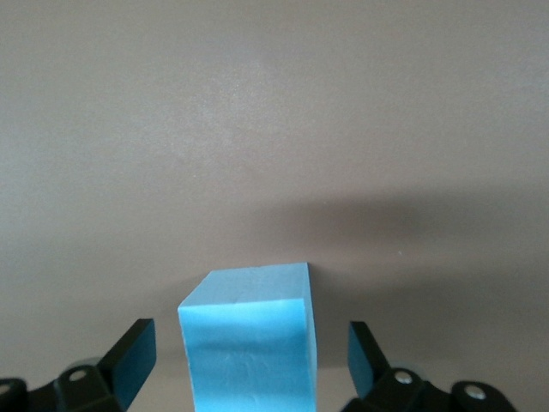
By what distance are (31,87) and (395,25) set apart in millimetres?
237

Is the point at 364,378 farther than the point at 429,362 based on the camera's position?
No

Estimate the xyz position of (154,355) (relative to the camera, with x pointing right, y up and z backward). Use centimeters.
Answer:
(-5.5, -6.8, -15.0)

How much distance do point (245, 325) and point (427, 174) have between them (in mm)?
138

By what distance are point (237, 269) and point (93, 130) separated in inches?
5.21

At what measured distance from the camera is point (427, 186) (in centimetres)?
20.0

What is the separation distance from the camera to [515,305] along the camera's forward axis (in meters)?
0.202

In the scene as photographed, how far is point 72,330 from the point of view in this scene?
0.236 meters

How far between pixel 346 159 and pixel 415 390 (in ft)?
0.441

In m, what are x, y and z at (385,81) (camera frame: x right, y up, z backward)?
(0.065, 0.075, -0.196)

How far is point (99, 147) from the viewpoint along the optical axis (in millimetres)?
219

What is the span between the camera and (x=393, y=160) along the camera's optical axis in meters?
0.200

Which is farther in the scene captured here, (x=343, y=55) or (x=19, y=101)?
(x=19, y=101)

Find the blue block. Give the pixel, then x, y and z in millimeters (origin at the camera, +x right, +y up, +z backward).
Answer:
(249, 344), at (-12, -60, -146)

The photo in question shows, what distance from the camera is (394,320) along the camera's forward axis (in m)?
0.211

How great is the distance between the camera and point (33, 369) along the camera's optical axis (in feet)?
0.799

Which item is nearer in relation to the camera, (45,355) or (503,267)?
(503,267)

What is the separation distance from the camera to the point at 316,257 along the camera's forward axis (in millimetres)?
212
